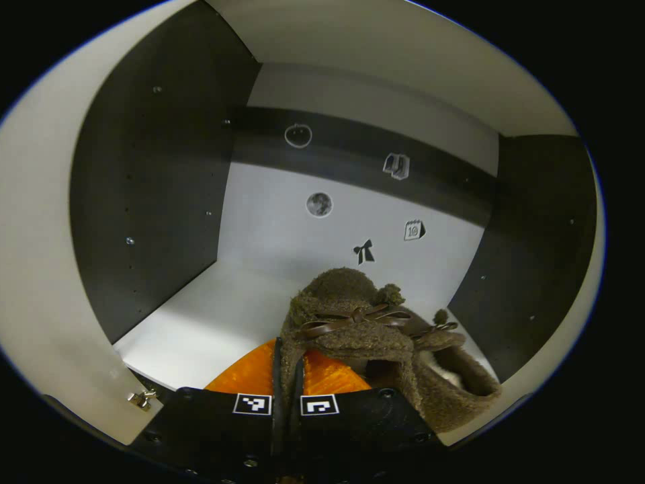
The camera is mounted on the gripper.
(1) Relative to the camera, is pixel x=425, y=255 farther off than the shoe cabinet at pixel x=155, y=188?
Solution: yep
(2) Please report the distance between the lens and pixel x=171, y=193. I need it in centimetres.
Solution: about 19.5 cm
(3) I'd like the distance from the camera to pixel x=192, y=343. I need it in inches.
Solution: about 6.2 in
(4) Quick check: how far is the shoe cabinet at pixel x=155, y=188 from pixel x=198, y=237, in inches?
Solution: about 5.6 in
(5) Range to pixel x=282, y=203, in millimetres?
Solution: about 333 mm
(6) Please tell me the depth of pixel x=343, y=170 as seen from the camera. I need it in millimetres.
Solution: about 309 mm
